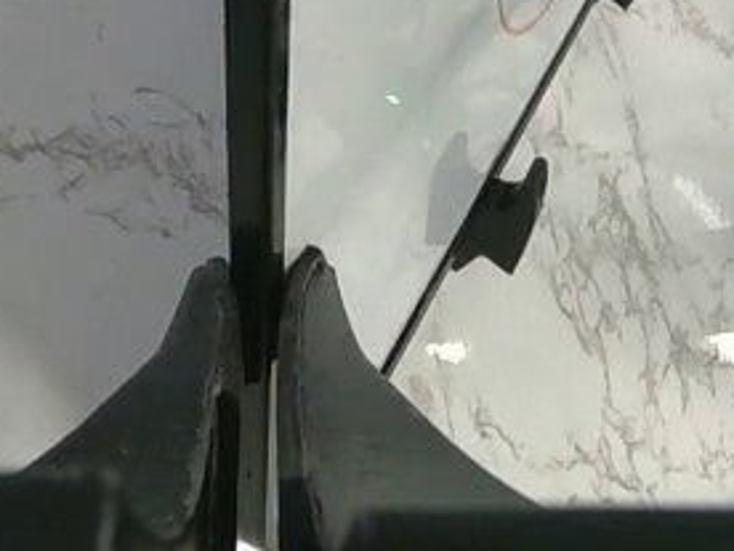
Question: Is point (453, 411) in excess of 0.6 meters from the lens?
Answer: no

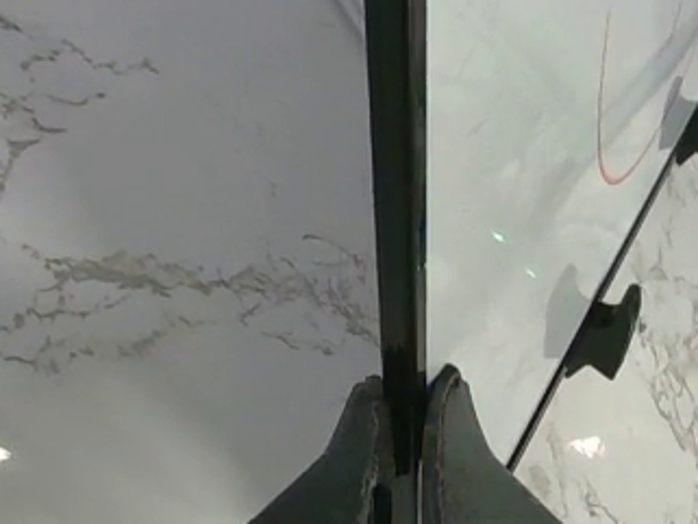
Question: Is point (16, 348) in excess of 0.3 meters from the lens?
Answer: no

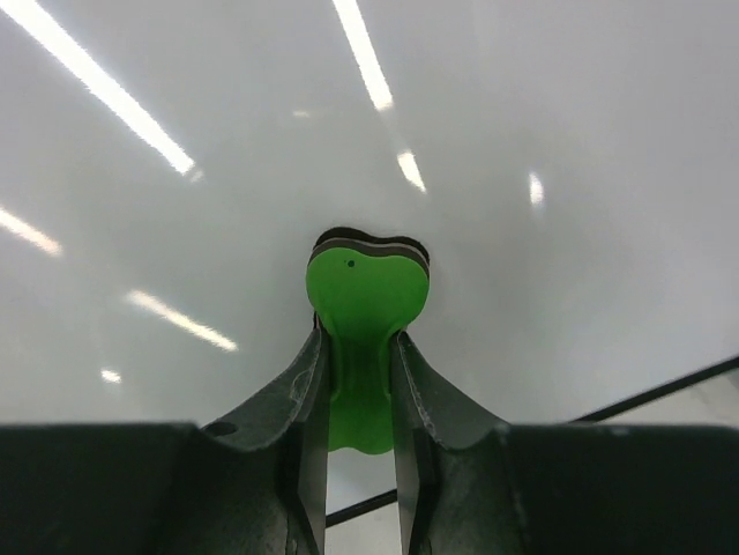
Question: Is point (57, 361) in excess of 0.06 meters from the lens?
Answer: yes

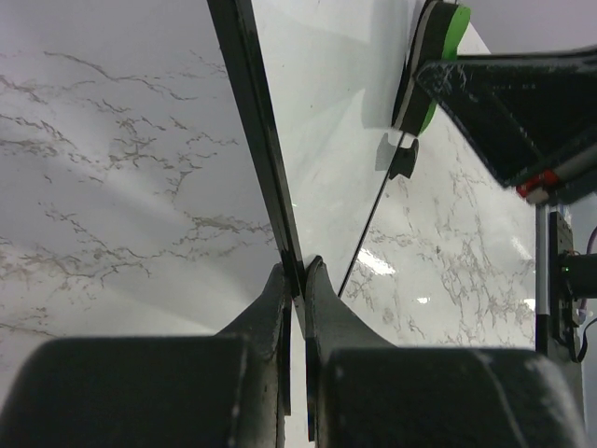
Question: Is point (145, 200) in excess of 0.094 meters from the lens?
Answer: yes

